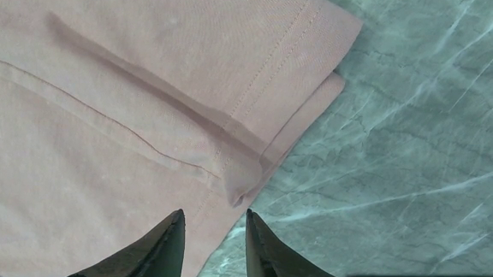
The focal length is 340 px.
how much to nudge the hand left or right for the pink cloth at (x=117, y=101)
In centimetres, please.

In the left-right direction, the pink cloth is displaced from the claw by 5.3 centimeters to the left.

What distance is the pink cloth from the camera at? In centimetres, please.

From the viewpoint of this photo, the pink cloth is 17.9 centimeters away.

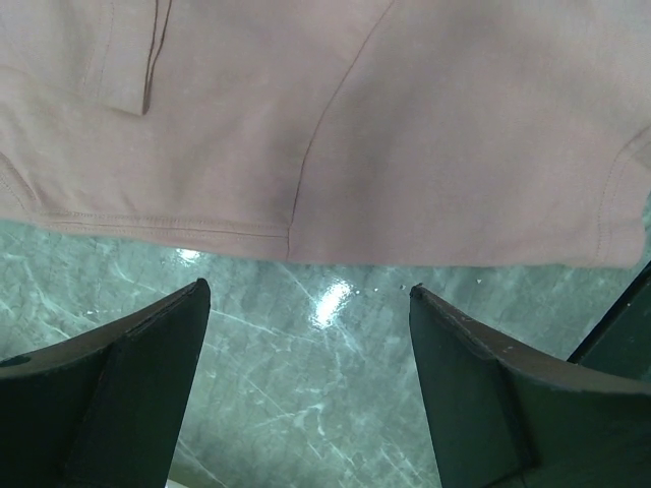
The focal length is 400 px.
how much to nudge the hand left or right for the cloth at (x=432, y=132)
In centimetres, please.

In the left-right direction, the cloth is displaced from the claw by 6.1 centimeters to the right.

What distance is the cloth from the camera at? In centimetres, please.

From the viewpoint of this photo, the cloth is 20.7 centimeters away.

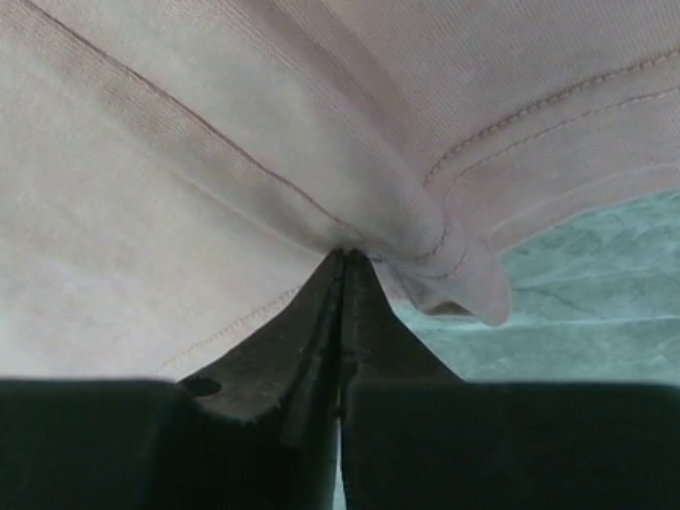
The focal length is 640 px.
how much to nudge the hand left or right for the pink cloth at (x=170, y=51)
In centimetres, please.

In the left-right direction, the pink cloth is displaced from the claw by 2.6 centimeters to the left.

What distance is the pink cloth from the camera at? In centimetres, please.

From the viewpoint of this photo, the pink cloth is 10.0 centimeters away.

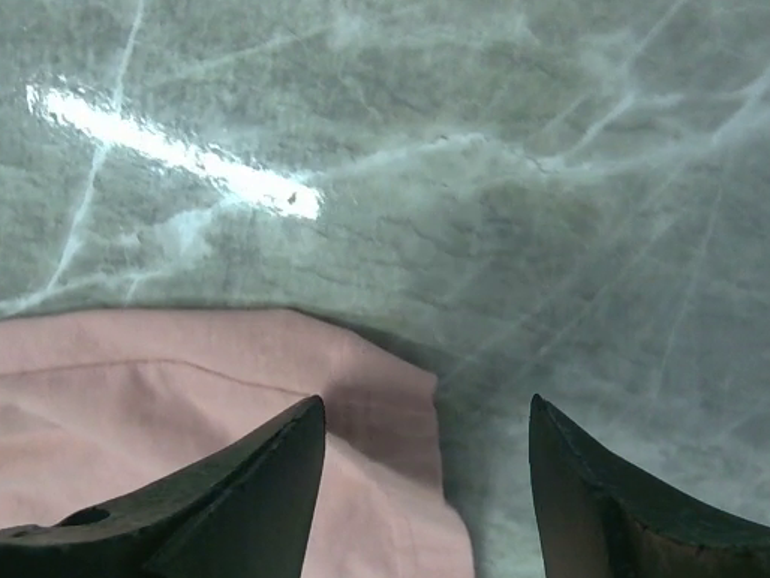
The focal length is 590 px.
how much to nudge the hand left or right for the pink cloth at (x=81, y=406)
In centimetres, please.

In the left-right direction, the pink cloth is displaced from the claw by 10.4 centimeters to the left.

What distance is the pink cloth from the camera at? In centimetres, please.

From the viewpoint of this photo, the pink cloth is 17.6 centimeters away.

